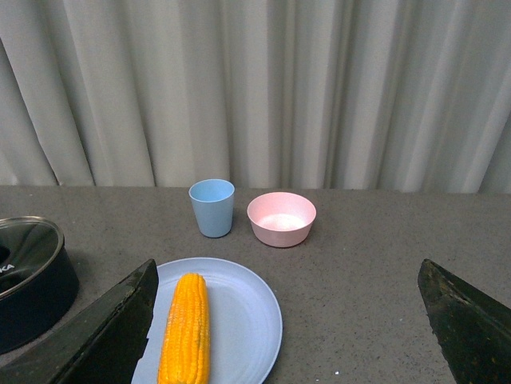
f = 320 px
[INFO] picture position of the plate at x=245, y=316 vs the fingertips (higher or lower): Lower
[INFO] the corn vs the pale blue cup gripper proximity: The corn
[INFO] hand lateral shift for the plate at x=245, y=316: Left 2.2 cm
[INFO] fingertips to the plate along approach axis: 20.0 cm
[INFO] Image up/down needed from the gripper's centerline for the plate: Down
